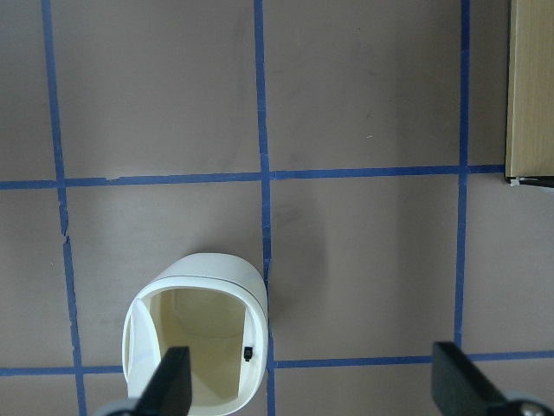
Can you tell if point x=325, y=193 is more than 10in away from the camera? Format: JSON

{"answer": true}

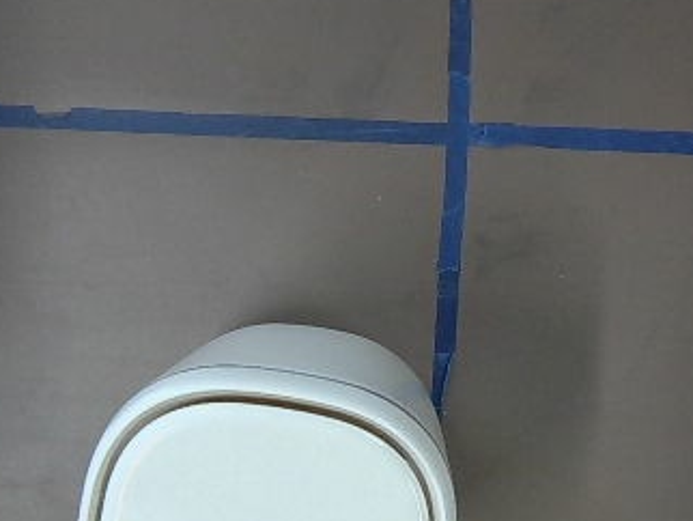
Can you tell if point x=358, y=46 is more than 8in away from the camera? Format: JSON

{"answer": true}

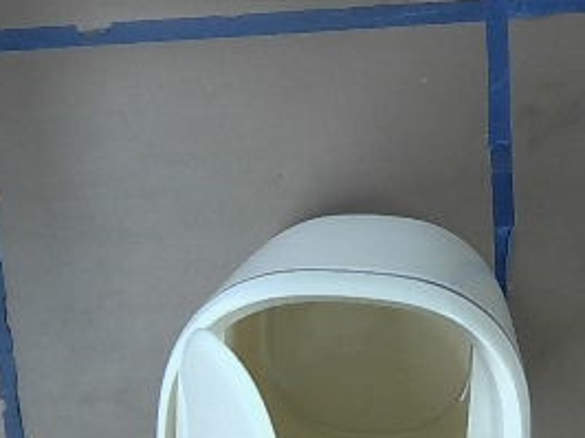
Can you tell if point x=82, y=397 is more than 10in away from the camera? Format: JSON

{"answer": true}

